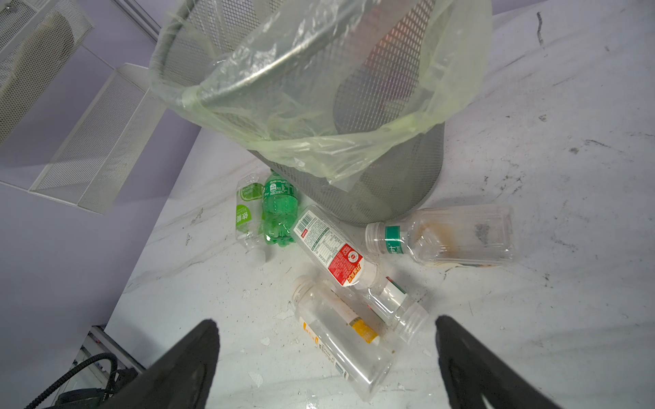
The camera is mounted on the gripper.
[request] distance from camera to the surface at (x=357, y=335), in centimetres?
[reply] Roughly 26.3 centimetres.
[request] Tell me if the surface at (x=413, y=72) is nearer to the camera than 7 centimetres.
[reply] No.
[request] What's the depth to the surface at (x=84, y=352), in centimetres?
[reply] Roughly 55.7 centimetres.
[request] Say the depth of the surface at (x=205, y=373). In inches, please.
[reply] Roughly 3.4 inches.
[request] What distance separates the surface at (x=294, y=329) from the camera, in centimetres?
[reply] Roughly 34.4 centimetres.
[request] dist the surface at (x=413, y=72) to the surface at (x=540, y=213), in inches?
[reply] Roughly 10.1 inches.
